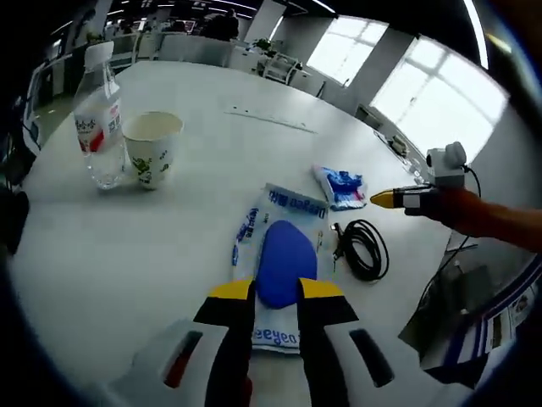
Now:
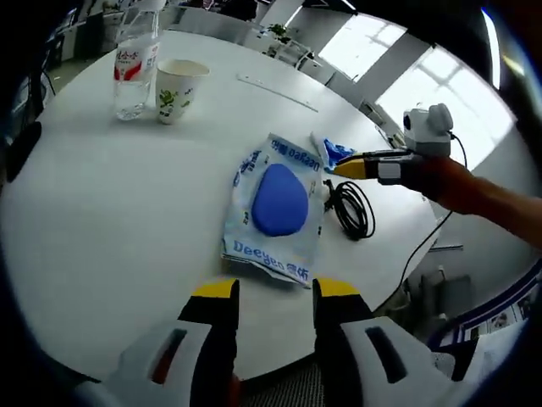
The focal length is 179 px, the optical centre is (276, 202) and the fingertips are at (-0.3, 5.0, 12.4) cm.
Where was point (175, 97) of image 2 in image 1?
[150, 164]
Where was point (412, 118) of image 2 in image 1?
[433, 157]
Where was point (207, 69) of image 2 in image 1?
[180, 121]
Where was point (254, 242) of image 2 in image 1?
[263, 321]
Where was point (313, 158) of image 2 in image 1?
[318, 205]
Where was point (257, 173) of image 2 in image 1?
[257, 237]
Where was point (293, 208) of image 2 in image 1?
[301, 269]
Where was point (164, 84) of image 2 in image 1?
[135, 151]
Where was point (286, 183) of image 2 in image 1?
[290, 242]
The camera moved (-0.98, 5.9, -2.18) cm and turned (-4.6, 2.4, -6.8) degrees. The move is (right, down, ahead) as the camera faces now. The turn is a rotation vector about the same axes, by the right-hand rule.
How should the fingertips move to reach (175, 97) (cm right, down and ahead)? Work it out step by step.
Same point in image 1: (150, 164)
Lens distortion: too large to triangulate
Depth by eye ≈ 16.7 cm
Right of the camera ≈ -12.4 cm
Down from the camera ≈ -12.8 cm
Offset = (right, down, depth) − fingertips = (-12.4, -12.8, 16.7) − (-0.3, 5.0, 12.4) = (-12.1, -17.8, 4.3) cm
If I closed now, would that point be between the fingertips? no
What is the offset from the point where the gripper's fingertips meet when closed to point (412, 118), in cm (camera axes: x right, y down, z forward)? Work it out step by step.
Same point in image 1: (433, 157)
Lens distortion: too large to triangulate
Depth by eye ≈ 16.5 cm
Right of the camera ≈ 17.9 cm
Down from the camera ≈ -11.0 cm
Offset = (right, down, depth) − fingertips = (17.9, -11.0, 16.5) − (-0.3, 5.0, 12.4) = (18.2, -16.0, 4.1) cm
If I closed now, would that point be between the fingertips? no
